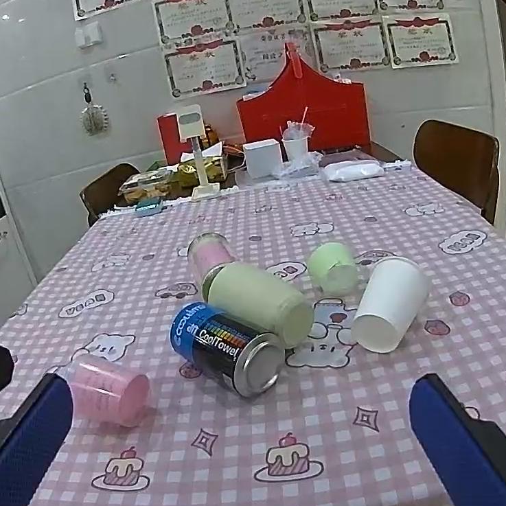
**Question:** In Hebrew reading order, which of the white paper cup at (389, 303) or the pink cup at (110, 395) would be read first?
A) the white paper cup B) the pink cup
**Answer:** A)

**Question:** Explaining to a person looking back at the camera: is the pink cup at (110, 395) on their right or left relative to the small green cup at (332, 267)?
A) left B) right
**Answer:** B)

